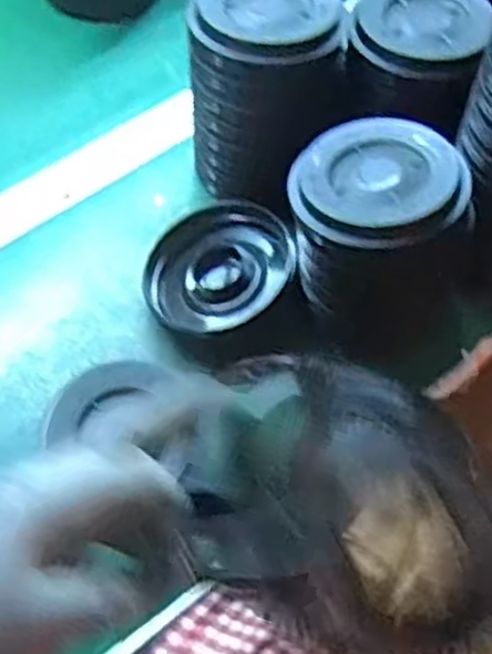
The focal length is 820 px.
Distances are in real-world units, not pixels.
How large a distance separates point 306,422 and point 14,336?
14.05 inches

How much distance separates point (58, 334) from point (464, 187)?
0.330 metres

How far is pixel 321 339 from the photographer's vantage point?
25.52 inches

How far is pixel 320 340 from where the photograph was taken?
64.9cm

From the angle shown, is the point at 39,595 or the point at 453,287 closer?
the point at 39,595

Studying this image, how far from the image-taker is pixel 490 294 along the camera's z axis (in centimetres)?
65.7

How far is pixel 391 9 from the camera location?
2.161ft

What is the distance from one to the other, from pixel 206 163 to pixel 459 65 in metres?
0.228

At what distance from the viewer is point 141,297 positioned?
2.211ft

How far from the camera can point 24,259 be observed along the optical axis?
696 mm

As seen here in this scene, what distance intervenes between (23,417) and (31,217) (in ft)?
0.620

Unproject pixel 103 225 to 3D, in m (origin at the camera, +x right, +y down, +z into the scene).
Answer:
(-0.126, -0.090, 0.716)

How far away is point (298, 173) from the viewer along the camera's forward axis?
582 millimetres

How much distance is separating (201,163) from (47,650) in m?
0.502

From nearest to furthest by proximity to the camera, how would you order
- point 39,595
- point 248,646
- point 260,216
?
1. point 39,595
2. point 248,646
3. point 260,216

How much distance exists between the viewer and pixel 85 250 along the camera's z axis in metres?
0.705

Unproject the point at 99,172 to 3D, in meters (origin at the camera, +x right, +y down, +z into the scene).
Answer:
(-0.133, -0.141, 0.737)

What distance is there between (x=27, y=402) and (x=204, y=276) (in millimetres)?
171

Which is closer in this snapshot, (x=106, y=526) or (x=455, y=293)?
(x=106, y=526)

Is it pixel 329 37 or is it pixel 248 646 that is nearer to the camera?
pixel 248 646

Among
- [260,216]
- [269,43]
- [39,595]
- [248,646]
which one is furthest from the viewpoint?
[260,216]

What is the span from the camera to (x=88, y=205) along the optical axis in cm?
72.3

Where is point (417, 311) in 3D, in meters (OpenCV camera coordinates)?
(0.136, -0.013, 0.651)
